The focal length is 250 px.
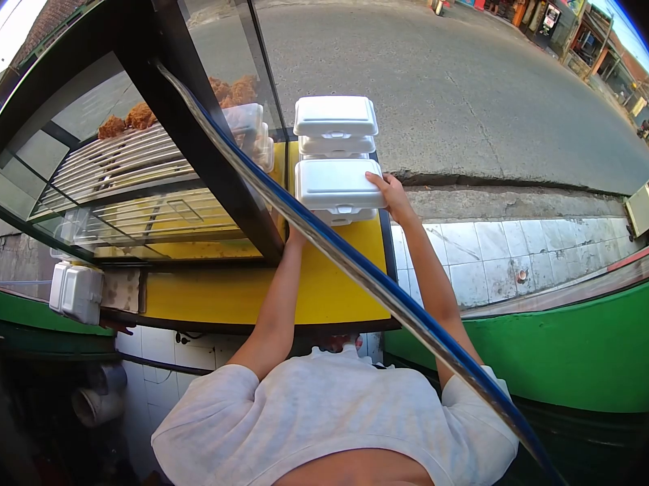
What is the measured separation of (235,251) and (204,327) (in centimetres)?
28.6

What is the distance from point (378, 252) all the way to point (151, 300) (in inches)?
25.00

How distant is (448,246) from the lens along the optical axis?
151.8 cm

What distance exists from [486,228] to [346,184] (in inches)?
60.76

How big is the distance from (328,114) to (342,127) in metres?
0.044

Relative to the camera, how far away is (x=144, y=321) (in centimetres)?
56.2

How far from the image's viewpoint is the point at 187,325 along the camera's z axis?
63.2cm

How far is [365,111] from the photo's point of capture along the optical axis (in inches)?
19.71

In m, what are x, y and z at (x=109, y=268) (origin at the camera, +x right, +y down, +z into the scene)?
(-0.670, 0.085, 0.566)

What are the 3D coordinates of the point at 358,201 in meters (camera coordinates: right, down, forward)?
(0.067, -0.081, 0.485)

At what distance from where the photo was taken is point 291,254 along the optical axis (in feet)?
1.654

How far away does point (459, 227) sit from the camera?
1556 millimetres

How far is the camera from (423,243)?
17.46 inches

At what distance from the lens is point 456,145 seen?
1.756 metres

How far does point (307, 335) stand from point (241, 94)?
0.650 meters

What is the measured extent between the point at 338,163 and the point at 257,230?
0.226 m

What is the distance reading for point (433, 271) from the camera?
43.0cm

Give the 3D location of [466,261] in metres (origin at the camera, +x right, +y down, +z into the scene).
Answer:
(0.951, 0.128, 1.486)
